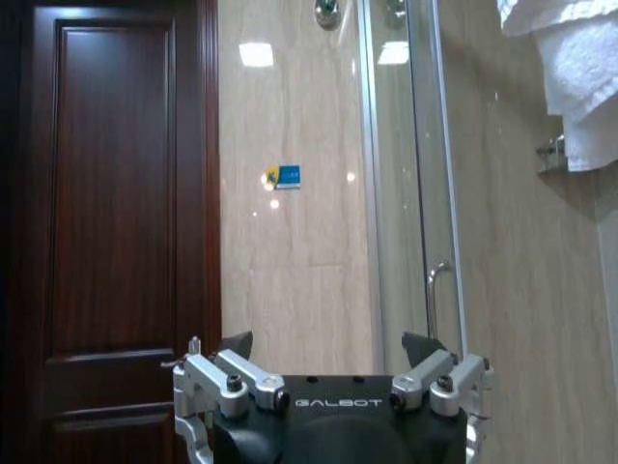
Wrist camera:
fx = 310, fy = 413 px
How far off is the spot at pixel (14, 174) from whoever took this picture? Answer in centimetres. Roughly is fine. 108 centimetres
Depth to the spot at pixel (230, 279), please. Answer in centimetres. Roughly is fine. 103 centimetres
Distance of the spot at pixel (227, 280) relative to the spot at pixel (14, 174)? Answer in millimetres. 797 millimetres
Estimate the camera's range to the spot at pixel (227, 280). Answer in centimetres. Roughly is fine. 103 centimetres
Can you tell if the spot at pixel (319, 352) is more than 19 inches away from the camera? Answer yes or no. yes
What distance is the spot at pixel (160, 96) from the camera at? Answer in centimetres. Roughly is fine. 115 centimetres
